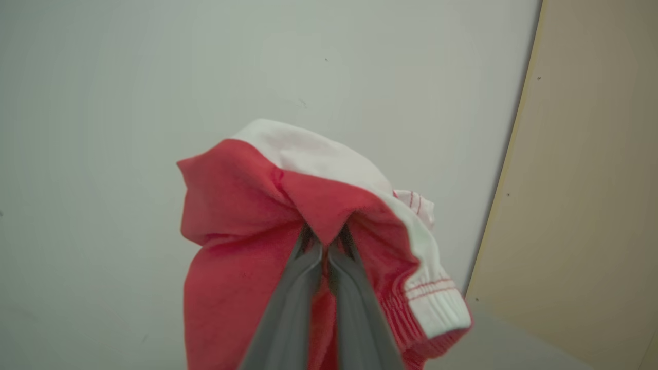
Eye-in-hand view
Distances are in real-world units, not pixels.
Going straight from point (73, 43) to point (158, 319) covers 43.4cm.
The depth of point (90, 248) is 36.4cm.
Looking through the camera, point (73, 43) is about 29.6cm away.
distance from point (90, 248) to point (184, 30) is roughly 35.1cm
